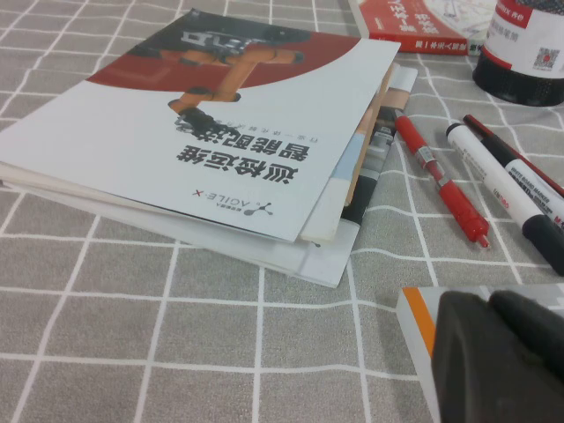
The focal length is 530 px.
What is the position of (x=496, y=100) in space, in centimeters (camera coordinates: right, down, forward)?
(18.9, -10.1, 46.2)

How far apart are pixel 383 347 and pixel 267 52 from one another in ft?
1.00

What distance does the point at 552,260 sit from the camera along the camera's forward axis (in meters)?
0.30

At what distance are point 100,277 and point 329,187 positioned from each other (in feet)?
0.46

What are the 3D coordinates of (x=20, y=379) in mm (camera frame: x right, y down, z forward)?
(-111, 70, 234)

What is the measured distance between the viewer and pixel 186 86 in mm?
417

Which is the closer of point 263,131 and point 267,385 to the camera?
point 267,385

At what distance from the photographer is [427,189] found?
35.6cm

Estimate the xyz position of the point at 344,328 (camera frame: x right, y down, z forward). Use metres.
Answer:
(0.034, 0.054, 0.265)

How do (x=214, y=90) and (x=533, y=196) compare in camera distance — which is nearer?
(x=533, y=196)

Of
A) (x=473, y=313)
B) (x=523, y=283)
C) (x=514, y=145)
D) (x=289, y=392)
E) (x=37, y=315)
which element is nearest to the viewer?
(x=473, y=313)

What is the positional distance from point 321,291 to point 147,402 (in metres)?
0.10

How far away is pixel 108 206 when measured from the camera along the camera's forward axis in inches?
12.49

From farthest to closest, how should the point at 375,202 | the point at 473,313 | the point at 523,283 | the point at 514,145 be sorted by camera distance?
the point at 514,145 > the point at 375,202 > the point at 523,283 > the point at 473,313

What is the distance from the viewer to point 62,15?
53.3cm

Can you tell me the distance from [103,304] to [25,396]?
0.06 metres

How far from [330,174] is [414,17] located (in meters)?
0.32

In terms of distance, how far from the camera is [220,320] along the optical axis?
0.26 m

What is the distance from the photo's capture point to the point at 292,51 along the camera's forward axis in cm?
47.5

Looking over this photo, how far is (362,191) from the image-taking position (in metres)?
0.34

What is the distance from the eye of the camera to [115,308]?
0.27 meters

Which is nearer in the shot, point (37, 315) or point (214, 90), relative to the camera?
point (37, 315)

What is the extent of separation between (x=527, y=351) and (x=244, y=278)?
0.21 m
